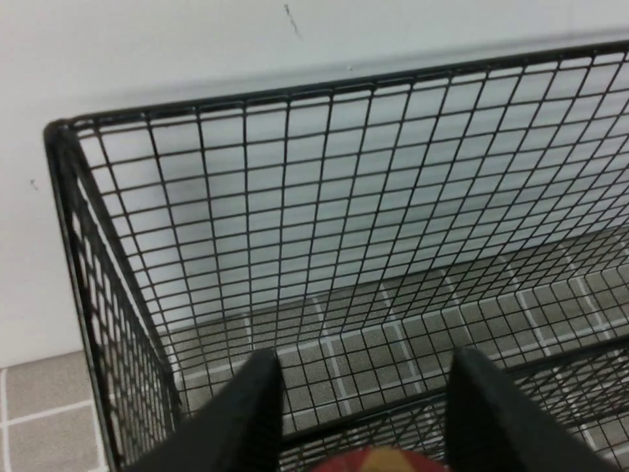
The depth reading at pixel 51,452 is 35 cm.
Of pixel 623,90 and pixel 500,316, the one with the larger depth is pixel 500,316.
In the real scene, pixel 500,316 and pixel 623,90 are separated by 18 cm, point to point.
